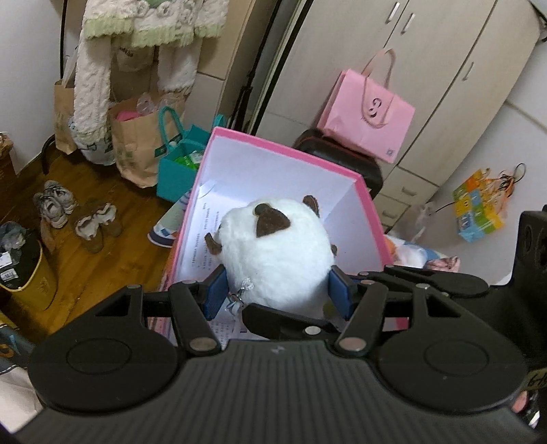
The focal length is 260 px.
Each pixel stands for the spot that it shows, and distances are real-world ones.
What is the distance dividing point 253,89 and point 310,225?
3.713ft

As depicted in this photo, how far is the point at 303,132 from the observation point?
98.4cm

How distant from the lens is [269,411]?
38 millimetres

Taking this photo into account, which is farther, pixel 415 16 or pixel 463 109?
pixel 463 109

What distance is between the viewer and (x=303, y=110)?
94.2cm

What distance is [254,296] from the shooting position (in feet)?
0.414

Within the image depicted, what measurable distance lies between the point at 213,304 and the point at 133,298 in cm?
3.9

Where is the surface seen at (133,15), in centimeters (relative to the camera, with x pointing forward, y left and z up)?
(37.8, 32.2, 44.2)

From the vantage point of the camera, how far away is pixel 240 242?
0.134 m

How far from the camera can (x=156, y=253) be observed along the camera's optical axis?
940 millimetres

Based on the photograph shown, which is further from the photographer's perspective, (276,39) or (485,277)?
(276,39)

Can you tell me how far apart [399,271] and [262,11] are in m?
1.086

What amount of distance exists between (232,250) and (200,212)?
199mm

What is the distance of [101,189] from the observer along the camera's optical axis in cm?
99.1

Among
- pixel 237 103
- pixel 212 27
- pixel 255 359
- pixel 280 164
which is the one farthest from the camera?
pixel 237 103

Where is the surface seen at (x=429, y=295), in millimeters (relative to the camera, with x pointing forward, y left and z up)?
(83, -60, -33)

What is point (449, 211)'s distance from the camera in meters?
1.073
